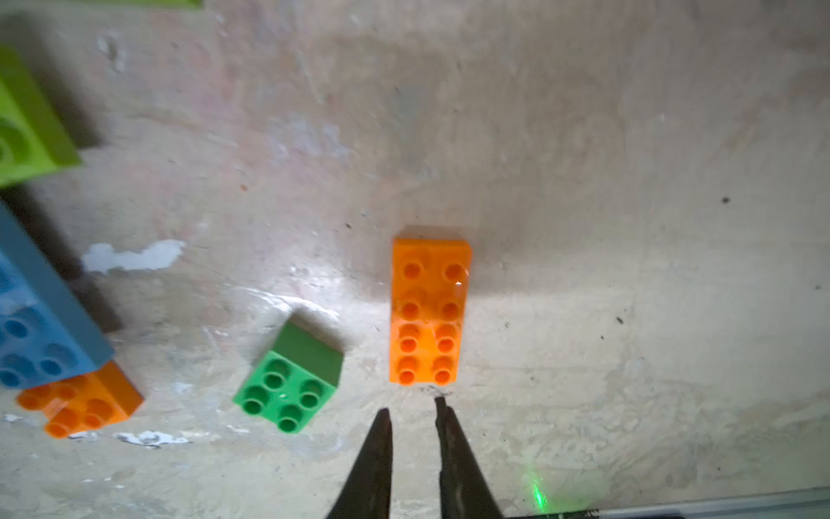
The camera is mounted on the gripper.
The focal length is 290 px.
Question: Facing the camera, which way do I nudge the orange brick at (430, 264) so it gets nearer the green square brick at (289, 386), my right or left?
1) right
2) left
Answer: 1

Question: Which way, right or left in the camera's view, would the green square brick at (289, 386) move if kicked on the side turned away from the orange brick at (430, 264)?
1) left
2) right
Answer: 2

